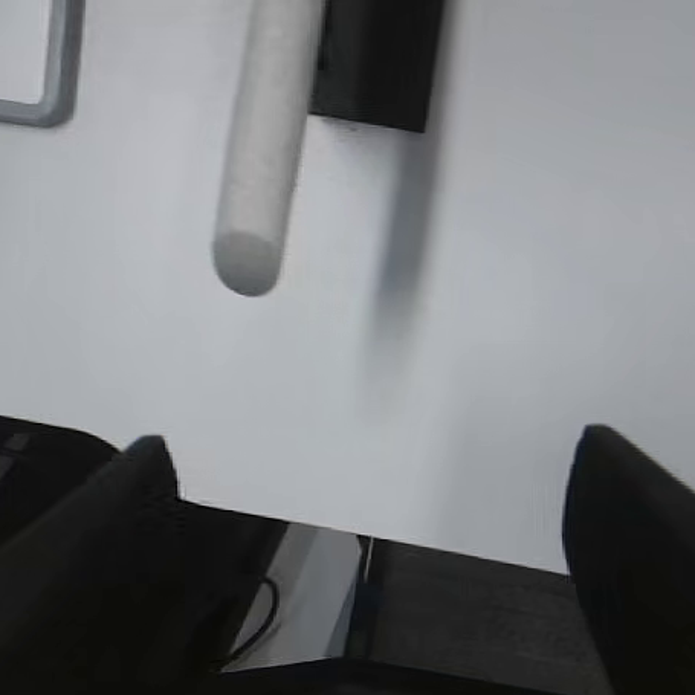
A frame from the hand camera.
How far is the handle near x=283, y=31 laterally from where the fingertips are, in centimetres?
left: 2.2 centimetres
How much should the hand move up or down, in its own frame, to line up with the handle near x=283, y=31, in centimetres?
up: 6.4 centimetres
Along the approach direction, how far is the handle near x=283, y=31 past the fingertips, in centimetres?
about 11.2 centimetres
